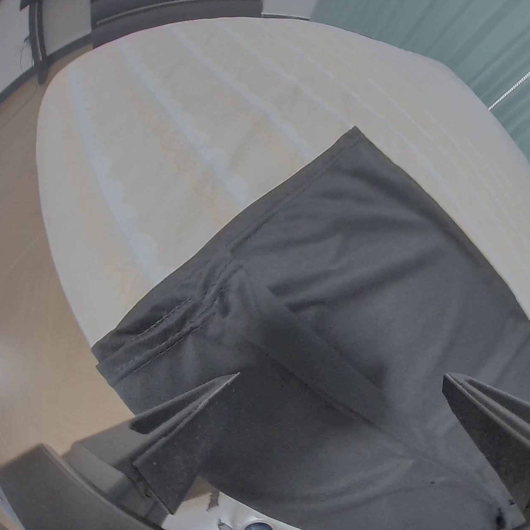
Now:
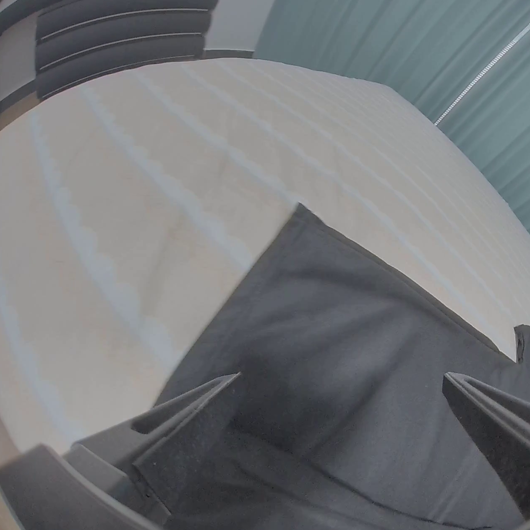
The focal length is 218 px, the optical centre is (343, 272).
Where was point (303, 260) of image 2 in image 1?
[355, 164]
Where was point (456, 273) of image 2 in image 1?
[485, 224]
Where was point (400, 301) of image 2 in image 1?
[430, 219]
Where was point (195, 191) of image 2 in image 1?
[274, 105]
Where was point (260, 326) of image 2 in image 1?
[317, 195]
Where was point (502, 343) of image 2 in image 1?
[521, 299]
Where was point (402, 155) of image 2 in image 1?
[448, 121]
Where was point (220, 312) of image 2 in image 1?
[287, 180]
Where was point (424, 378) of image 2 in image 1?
[444, 286]
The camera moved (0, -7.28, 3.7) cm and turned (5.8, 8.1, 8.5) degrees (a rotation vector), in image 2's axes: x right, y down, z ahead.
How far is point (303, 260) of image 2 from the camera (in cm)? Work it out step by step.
In image 1: (355, 164)
Lens distortion: too large to triangulate
Depth by eye ≈ 16.7 cm
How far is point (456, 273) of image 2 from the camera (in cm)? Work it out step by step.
In image 1: (485, 224)
Lens distortion: too large to triangulate
Depth by eye ≈ 29.5 cm
